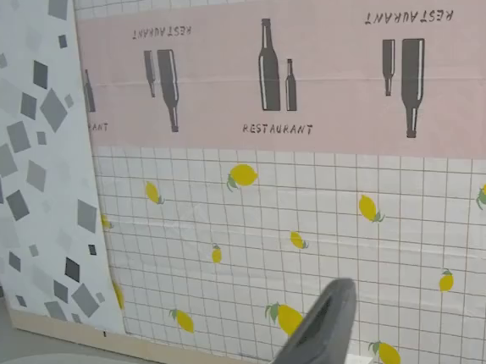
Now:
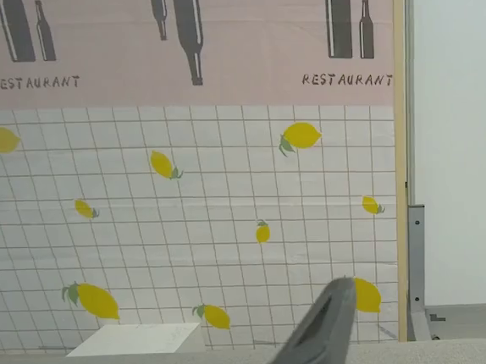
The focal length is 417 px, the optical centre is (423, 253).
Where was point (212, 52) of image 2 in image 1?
[429, 108]
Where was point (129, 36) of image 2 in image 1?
[358, 92]
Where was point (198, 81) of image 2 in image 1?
[412, 134]
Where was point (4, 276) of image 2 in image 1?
[224, 288]
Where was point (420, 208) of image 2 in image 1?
out of view
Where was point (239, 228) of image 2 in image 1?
[424, 275]
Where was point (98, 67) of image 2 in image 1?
[329, 118]
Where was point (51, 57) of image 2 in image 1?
[293, 108]
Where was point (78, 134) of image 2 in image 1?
[303, 174]
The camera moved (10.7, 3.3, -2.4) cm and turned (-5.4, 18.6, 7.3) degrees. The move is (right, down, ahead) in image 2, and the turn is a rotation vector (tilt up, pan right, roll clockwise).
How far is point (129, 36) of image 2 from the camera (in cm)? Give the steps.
Match in image 1: (358, 92)
Lens distortion: too large to triangulate
Estimated depth ≈ 74.0 cm
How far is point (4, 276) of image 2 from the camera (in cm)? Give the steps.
Match in image 1: (224, 288)
Lens distortion: too large to triangulate
Estimated depth ≈ 87.0 cm
